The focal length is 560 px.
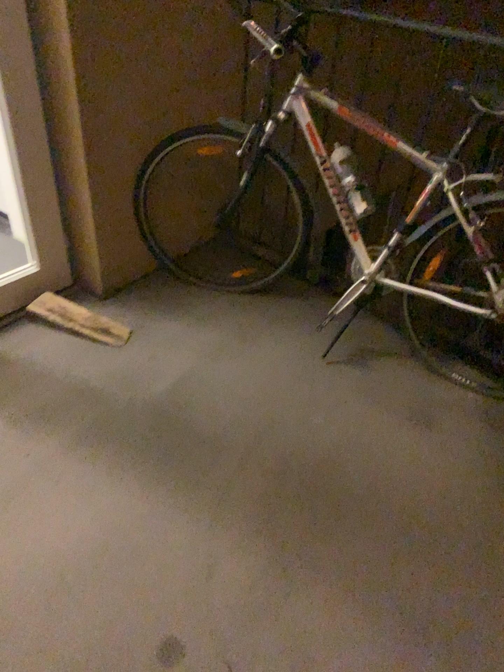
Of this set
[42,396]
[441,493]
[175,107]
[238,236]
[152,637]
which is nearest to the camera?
[152,637]

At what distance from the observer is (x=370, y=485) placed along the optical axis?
5.18 feet

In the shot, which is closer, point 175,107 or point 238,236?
point 175,107

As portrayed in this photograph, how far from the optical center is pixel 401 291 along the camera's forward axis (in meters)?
1.86

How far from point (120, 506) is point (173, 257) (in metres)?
1.25

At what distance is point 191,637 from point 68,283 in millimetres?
1431

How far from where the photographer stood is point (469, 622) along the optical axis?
1.28m

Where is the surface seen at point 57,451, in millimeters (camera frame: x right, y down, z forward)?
(-561, 356, 1621)

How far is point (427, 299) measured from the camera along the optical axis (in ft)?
6.13

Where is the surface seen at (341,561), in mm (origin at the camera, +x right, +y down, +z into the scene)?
(225, 580, 1390)

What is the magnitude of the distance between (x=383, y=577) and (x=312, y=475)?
333 millimetres

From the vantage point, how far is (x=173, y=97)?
2.10 m

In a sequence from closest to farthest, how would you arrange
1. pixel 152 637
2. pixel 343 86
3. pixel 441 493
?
pixel 152 637 → pixel 441 493 → pixel 343 86

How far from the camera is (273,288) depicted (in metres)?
2.38

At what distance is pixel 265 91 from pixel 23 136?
1055mm

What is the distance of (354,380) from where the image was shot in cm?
193

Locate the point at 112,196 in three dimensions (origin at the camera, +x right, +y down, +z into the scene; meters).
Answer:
(-0.52, -0.49, 2.09)

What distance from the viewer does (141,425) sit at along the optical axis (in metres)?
1.71

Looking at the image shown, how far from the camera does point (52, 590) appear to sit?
1296 mm

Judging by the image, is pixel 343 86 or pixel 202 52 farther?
pixel 343 86

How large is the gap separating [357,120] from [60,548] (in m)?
1.49

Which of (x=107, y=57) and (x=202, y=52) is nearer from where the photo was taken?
(x=107, y=57)

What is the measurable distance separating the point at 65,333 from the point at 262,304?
764 millimetres
